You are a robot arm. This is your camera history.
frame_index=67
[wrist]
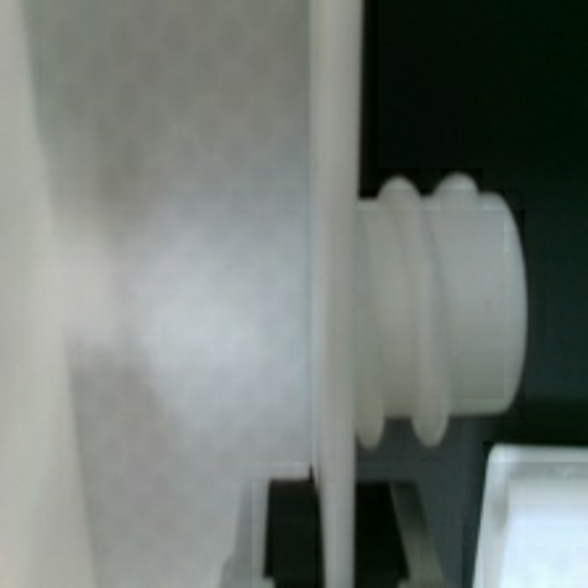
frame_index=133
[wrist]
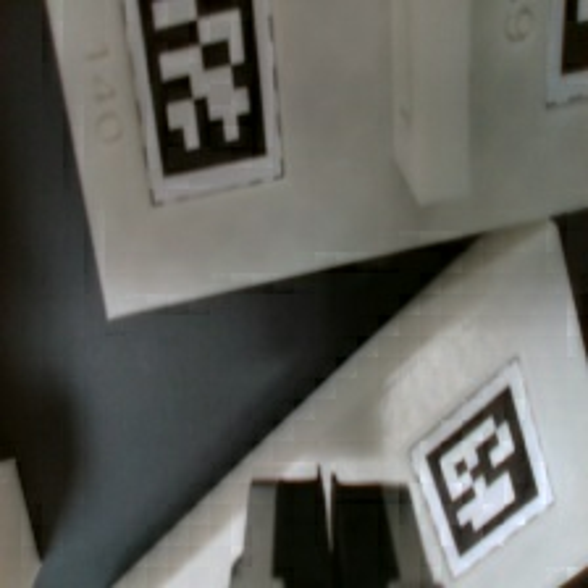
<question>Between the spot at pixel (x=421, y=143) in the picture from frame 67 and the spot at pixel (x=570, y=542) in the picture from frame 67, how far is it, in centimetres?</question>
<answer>6.5</answer>
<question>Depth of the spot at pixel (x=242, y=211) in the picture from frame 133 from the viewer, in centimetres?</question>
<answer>8.0</answer>
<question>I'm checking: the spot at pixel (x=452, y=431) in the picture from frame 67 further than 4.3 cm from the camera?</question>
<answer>Yes</answer>
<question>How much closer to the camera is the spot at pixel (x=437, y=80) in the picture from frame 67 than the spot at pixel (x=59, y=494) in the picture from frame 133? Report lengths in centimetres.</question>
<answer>2.0</answer>
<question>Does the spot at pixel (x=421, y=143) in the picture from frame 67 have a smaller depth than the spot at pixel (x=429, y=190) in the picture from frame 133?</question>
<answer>No</answer>
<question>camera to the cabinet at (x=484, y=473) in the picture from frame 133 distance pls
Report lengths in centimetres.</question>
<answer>9.7</answer>
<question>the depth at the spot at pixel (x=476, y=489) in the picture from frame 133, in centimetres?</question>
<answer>9.8</answer>
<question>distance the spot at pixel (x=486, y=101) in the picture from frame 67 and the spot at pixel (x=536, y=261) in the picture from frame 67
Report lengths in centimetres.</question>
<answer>2.6</answer>
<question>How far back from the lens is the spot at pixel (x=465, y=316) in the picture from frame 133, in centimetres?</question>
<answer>8.9</answer>
